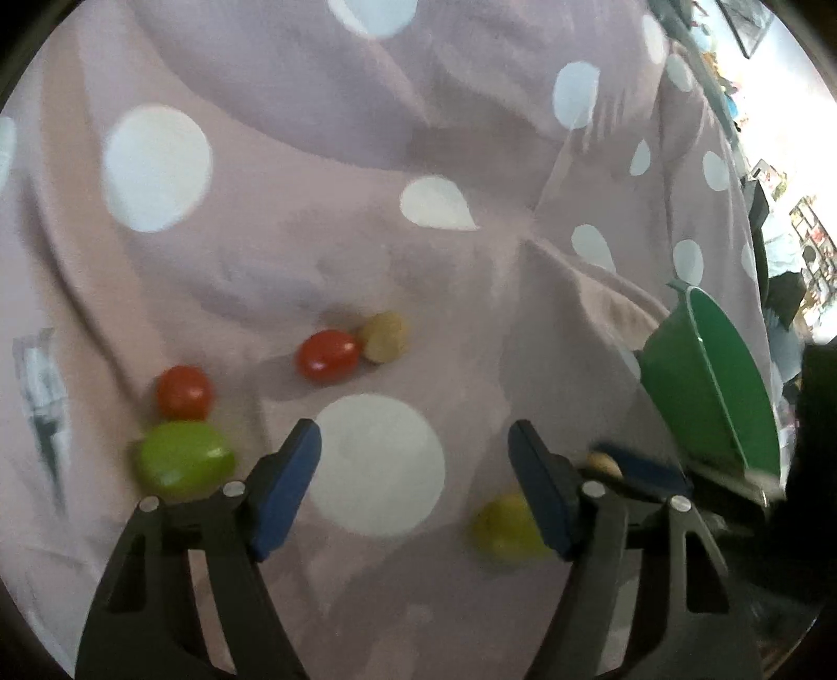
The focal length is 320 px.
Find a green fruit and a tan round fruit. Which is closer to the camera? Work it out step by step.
Green fruit: at (184, 459), depth ≈ 9.5 cm
Tan round fruit: at (382, 336), depth ≈ 15.7 cm
Depths: 9.5 < 15.7
Closer to the camera: green fruit
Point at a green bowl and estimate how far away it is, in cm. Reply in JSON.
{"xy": [684, 391], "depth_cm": 15.1}
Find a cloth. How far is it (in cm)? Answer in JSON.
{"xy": [228, 180], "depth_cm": 13.1}
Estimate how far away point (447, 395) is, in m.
0.172
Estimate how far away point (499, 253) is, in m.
0.212
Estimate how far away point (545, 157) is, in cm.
24.2
